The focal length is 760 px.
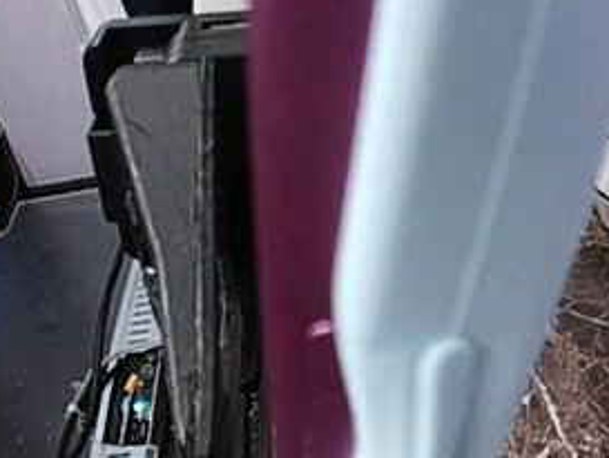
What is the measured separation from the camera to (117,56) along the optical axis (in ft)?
0.547

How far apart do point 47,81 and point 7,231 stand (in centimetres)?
16.0

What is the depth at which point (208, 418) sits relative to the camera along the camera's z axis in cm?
11.4

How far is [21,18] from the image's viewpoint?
2.276ft

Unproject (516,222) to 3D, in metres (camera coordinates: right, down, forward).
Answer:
(0.013, 0.000, 0.047)

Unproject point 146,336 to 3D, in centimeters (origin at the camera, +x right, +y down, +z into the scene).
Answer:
(-12.7, 8.6, 60.3)

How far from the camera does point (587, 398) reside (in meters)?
0.480

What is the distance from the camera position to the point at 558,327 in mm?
534

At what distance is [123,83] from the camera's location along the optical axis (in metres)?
0.145

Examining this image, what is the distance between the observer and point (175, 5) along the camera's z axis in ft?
0.895

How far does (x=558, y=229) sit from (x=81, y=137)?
0.780 meters

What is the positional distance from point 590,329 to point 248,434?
252 mm

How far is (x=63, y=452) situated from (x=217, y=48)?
44.7 centimetres

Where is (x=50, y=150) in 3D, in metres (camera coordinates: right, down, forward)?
(-0.273, -0.080, 0.789)

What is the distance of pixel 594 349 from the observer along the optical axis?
51.1cm

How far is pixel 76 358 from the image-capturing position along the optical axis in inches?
23.50
